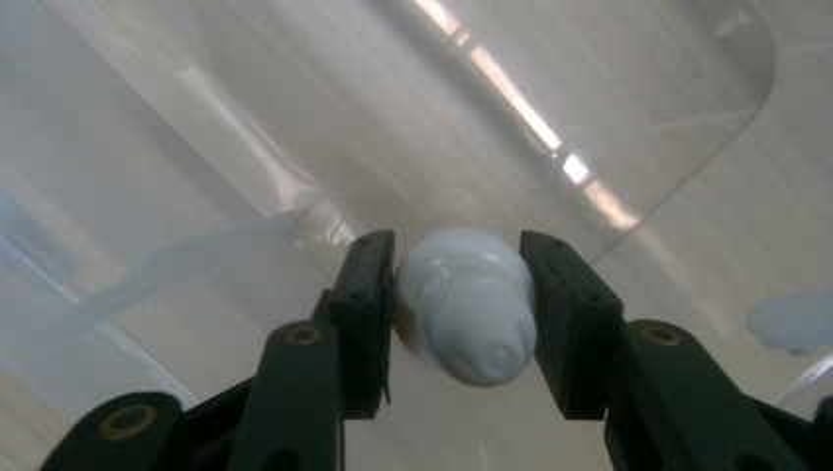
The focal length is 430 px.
Q1. What's the grasp width for the small white bottle @ (464, 279) in inches? Round it.
A1. 1 inch

Q2. What's the depth of the small white bottle @ (464, 279) in this frame in inches? Round it.
A2. 3 inches

